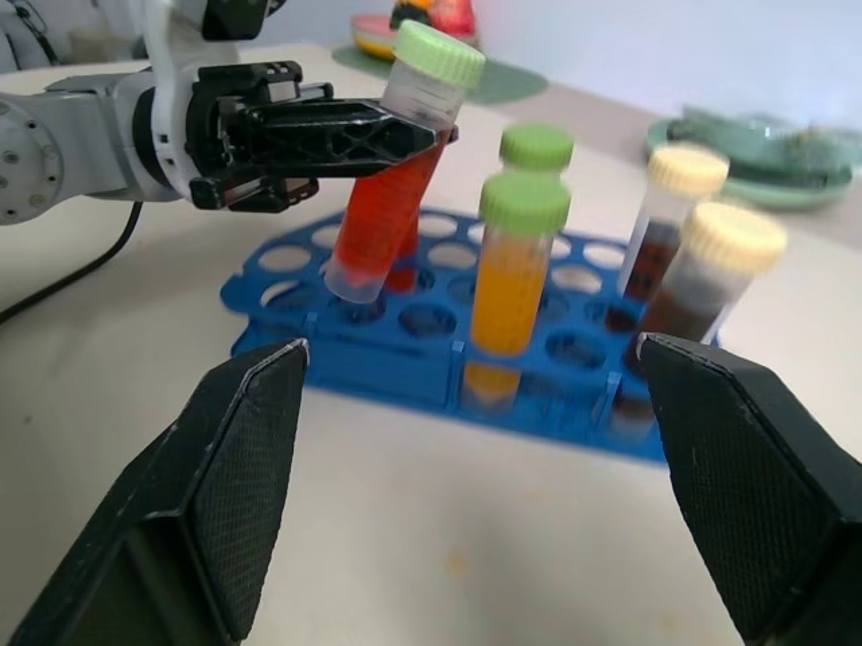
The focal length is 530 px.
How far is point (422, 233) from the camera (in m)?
0.315
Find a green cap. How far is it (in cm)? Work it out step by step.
Position in the image: (438, 54)
Edge pixels: (397, 35), (480, 75)
Apparent size = √((480 - 397)² + (75 - 35)²) = 92 px
True size ≈ 3.1 cm
Distance = focal length · true size / apparent size = 530 · 3.1 / 92 = 17.9 cm
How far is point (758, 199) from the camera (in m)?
0.472
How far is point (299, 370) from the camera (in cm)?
9.6
